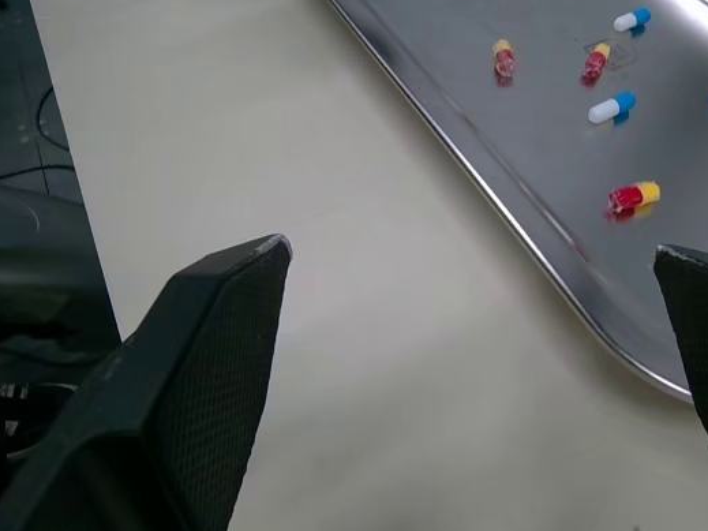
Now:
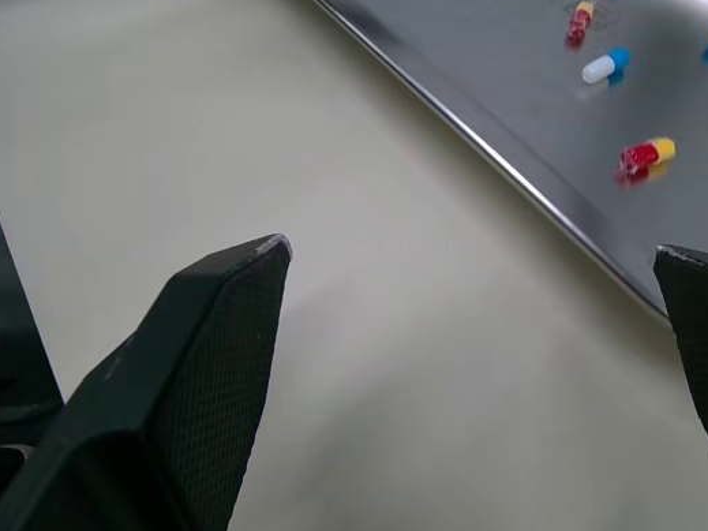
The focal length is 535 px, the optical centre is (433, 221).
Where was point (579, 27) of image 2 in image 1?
[593, 69]
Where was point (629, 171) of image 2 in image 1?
[615, 210]
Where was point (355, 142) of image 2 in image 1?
[375, 162]
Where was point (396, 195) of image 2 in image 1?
[404, 214]
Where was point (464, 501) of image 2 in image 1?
[424, 479]
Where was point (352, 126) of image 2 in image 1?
[375, 147]
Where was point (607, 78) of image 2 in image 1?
[612, 119]
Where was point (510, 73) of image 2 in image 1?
[523, 107]
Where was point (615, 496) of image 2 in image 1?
[550, 491]
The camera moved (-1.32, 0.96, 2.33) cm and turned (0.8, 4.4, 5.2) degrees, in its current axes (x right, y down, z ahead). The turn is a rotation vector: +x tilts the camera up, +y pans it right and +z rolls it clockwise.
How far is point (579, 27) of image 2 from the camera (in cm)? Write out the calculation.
Same point in image 1: (593, 69)
Lens distortion: small
With the camera's turn undone = (593, 69) rotated by (-0.8, -4.4, -5.2) degrees = (535, 68)
Parallax in x = 535 - 579 = -44 px
Pixels from centre = 535 - 433 = 102 px
Depth = (focal length × move right - pixels from centre × move ahead) / parallax = (535 × (-1.32) - 102 × 2.33) / (-44) = (-706.2 - 237.66) / (-44) = -943.86 / (-44) = 21.5 cm
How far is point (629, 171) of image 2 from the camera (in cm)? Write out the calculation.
Same point in image 1: (615, 210)
Lens distortion: small
With the camera's turn undone = (615, 210) rotated by (-0.8, -4.4, -5.2) degrees = (569, 203)
Parallax in x = 569 - 629 = -60 px
Pixels from centre = 569 - 433 = 136 px
Depth = (focal length × move right - pixels from centre × move ahead) / parallax = (535 × (-1.32) - 136 × 2.33) / (-60) = (-706.2 - 316.88) / (-60) = -1023.08 / (-60) = 17.1 cm
